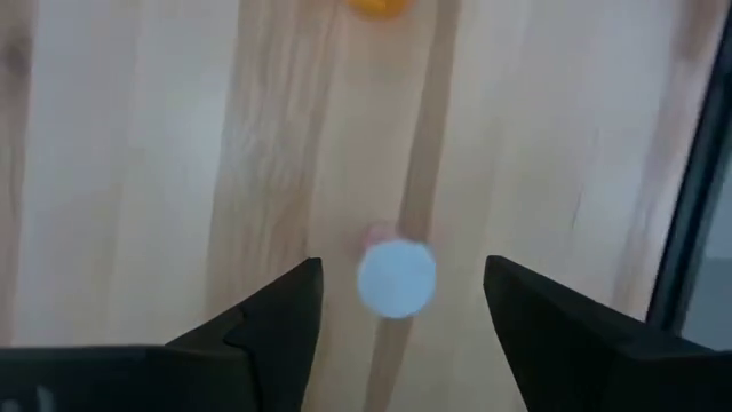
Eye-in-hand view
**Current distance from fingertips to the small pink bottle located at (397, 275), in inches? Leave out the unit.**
0.7

